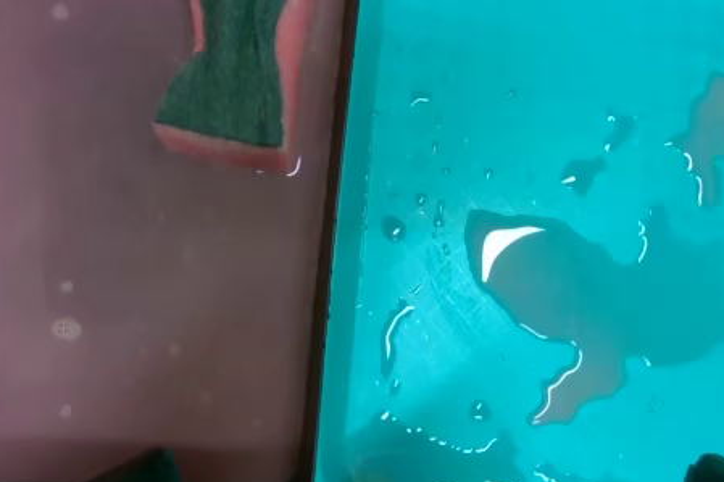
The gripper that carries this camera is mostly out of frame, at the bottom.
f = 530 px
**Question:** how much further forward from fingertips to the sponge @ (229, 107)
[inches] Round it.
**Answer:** Roughly 6 in.

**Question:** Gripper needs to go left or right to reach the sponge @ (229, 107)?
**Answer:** Left.

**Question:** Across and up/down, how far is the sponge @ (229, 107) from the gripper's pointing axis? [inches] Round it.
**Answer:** Left 3 in, up 2 in.

